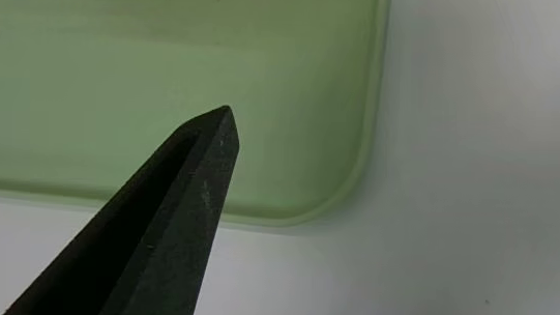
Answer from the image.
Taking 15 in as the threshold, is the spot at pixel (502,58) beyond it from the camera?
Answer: nope
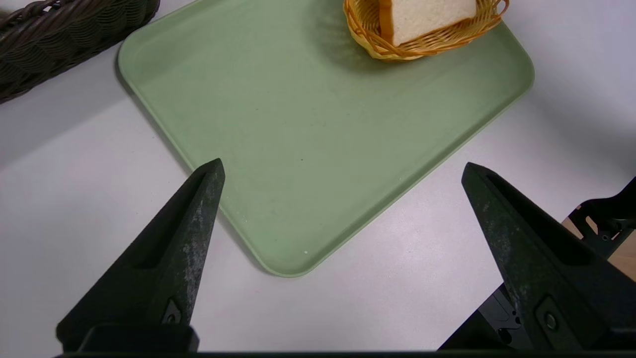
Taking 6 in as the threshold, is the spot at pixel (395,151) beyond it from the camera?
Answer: yep
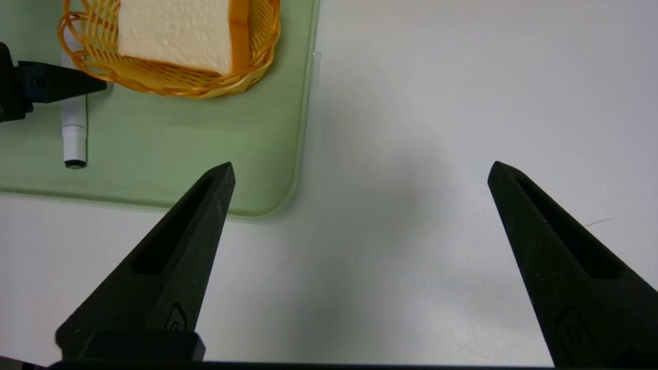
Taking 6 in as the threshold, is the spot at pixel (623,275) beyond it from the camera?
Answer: nope
